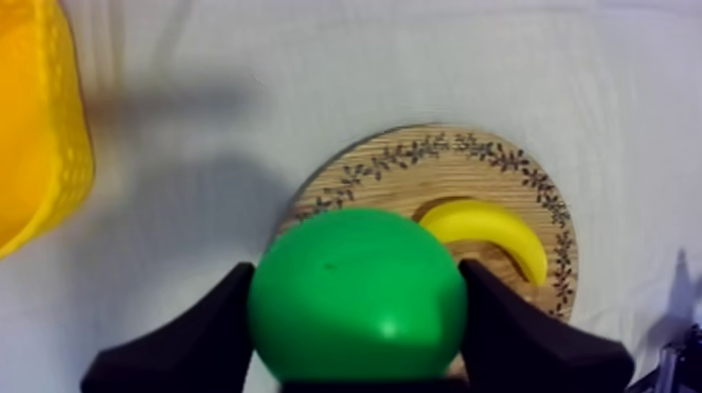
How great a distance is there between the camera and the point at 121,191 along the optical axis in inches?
12.88

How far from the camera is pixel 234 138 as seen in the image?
1.118ft

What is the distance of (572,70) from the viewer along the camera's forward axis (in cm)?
38.8

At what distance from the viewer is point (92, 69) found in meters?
0.31

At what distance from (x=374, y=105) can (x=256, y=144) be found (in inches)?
4.27

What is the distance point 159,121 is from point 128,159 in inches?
1.75

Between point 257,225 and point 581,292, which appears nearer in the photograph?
point 257,225

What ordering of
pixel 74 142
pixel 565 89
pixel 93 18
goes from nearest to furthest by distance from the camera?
pixel 74 142
pixel 93 18
pixel 565 89

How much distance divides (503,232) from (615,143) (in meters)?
0.20

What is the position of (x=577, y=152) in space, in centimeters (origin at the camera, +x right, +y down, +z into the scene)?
(24.6, -4.9, 39.4)

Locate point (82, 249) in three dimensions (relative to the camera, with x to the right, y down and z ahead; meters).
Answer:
(-0.253, 0.049, 0.323)

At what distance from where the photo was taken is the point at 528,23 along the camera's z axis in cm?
37.7

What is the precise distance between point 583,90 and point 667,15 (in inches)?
9.62

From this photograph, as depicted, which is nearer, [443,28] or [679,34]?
[443,28]

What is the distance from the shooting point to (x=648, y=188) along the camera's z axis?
415 mm

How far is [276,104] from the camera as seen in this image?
344 mm

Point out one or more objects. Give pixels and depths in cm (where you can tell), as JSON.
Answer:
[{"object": "wooden board", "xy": [418, 167], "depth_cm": 36.1}, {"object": "pear", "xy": [357, 295]}, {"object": "basket", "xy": [37, 125]}]

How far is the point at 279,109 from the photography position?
1.131 feet
